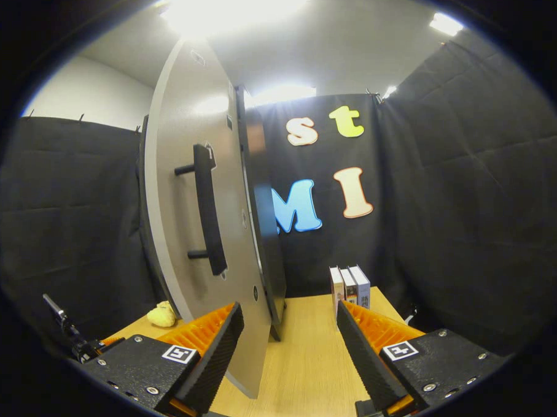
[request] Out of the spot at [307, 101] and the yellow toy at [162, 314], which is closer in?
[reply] The yellow toy at [162, 314].
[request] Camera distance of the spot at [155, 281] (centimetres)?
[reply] About 95.5 cm.
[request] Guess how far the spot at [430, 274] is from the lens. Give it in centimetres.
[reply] About 61.1 cm.
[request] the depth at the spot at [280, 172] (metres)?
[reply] About 1.020 m.
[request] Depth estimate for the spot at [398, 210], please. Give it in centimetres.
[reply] About 82.6 cm.
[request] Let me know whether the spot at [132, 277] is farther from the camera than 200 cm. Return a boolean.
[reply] False
